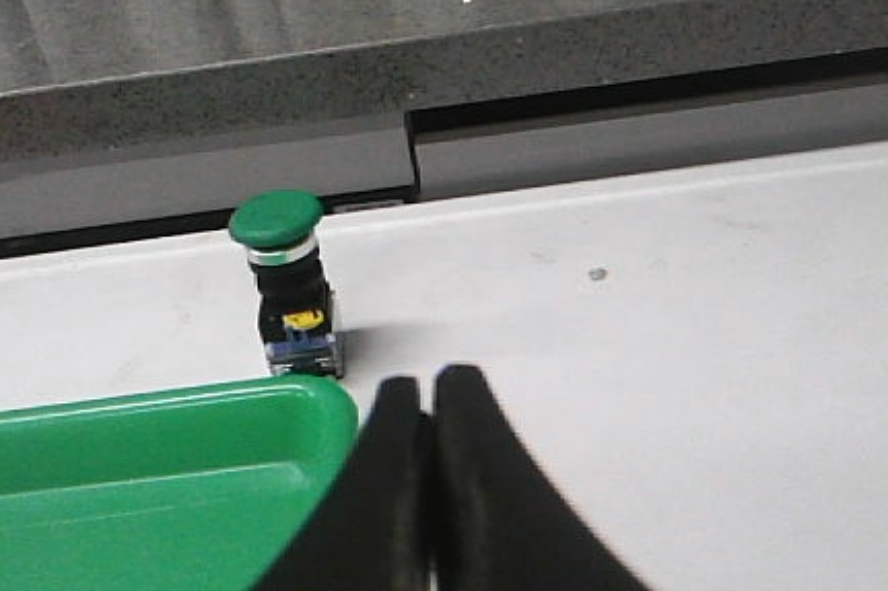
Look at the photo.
<question>Tell me the sideways offset of the green cap seen at (277, 217) relative to the end effector. [cm] Round it.</question>
<answer>Left: 6 cm.</answer>
<question>Let me know the depth of the green cap seen at (277, 217). [cm] Round it.</question>
<answer>41 cm.</answer>
